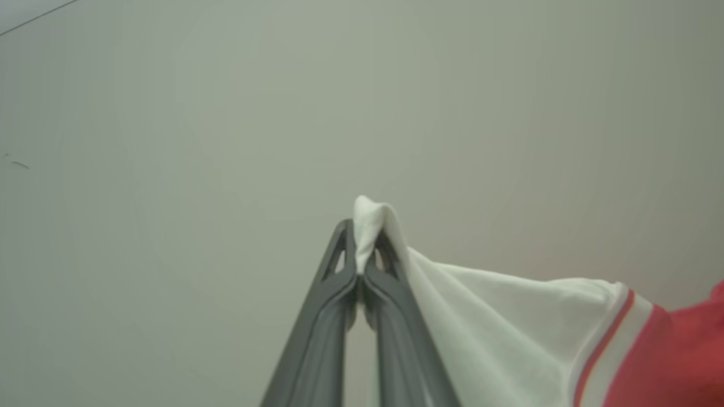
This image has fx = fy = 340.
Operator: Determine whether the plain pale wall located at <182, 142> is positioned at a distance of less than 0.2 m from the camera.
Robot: No.
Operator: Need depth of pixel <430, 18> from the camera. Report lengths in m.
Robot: Approx. 0.369 m.
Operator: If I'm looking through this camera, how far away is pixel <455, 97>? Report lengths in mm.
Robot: Approx. 349 mm.
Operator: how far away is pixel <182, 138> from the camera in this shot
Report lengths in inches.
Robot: Approx. 15.7 in.
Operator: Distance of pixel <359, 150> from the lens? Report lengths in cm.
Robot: Approx. 34.3 cm.
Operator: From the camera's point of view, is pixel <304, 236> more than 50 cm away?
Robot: No.
